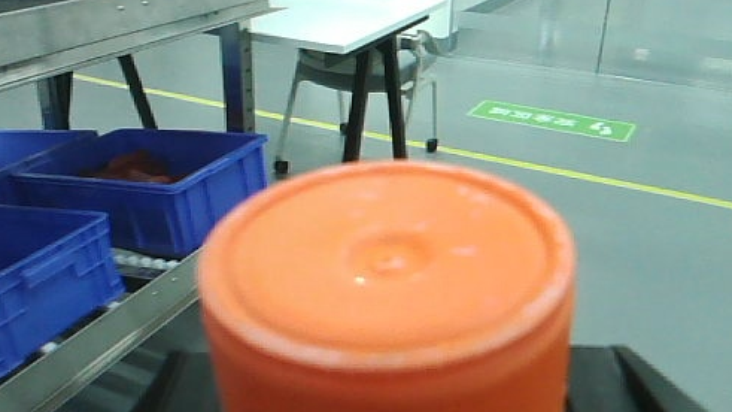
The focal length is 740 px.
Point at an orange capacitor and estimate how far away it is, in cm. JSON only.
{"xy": [386, 357], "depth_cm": 7.1}
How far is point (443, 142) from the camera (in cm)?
315.6
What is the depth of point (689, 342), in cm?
190.2
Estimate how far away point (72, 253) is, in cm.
132.9
